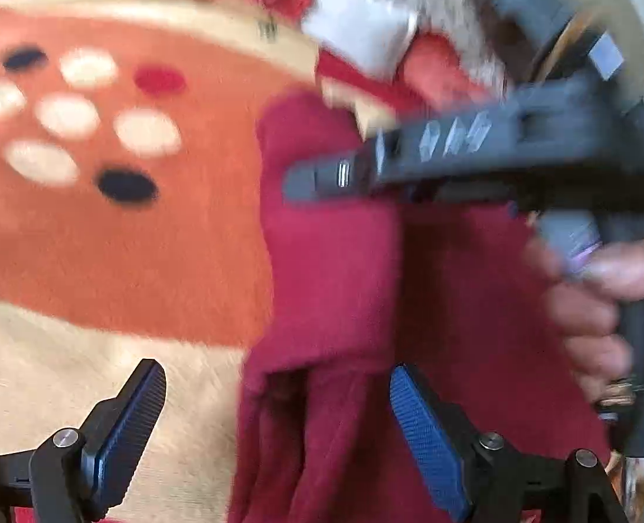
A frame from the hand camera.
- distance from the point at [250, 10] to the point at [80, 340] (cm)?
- 36.7 cm or so.
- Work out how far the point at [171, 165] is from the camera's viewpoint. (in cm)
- Roughly 19.9 cm from the viewpoint.
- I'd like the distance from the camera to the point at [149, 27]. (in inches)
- Maybe 9.3 in.
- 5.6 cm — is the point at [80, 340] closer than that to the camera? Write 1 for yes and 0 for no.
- 0
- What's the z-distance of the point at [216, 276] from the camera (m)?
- It's about 0.178 m away.
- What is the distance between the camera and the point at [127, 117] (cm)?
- Depth: 19.5 cm.
